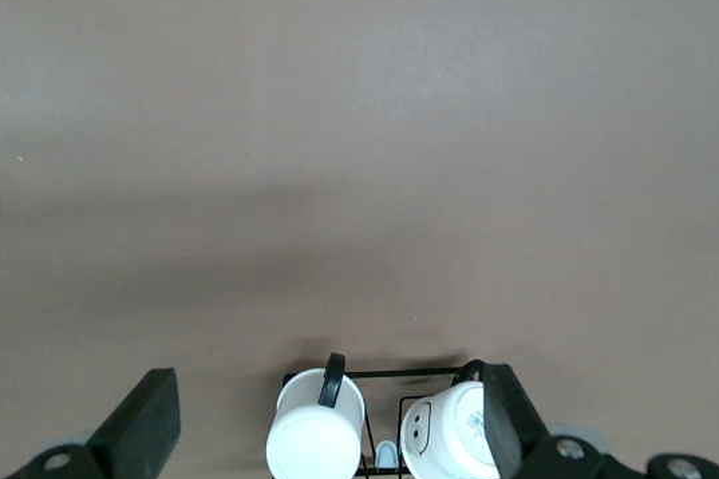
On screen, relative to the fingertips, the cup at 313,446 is lower.
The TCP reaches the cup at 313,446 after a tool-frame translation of 33mm to the left, 207mm down and 277mm forward.
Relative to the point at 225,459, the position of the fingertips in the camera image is higher.
